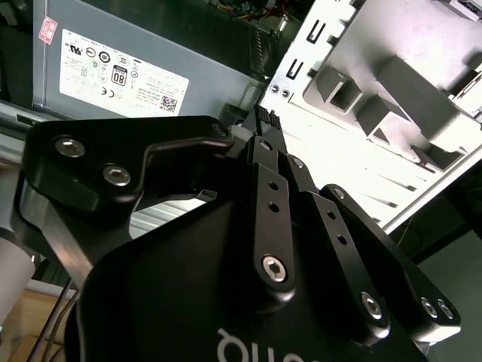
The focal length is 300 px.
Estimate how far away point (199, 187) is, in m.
0.115
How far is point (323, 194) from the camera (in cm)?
13.0
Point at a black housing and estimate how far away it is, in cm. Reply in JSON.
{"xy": [226, 317], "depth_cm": 6.3}
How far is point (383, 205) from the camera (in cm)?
48.0
